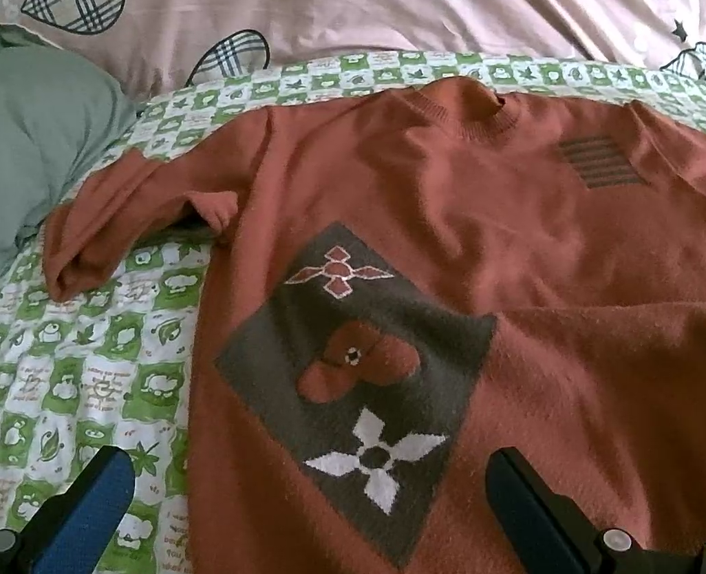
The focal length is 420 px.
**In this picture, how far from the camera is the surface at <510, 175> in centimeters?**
38.1 centimeters

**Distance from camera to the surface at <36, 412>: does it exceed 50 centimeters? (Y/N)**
N

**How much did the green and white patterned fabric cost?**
I can't tell its price from a photo.

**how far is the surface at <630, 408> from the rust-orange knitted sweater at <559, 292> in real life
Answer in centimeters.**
10.1 centimeters

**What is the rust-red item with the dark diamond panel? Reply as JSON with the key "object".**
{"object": "sweater"}

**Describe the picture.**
A rust-red sweater with a dark diamond-shaped floral panel lies on a green and white patterned sheet, with two gripper fingers at the bottom of the view.

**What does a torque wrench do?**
It tightens a bolt or nut to a set torque.

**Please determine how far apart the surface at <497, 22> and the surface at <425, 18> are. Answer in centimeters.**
10.9 centimeters

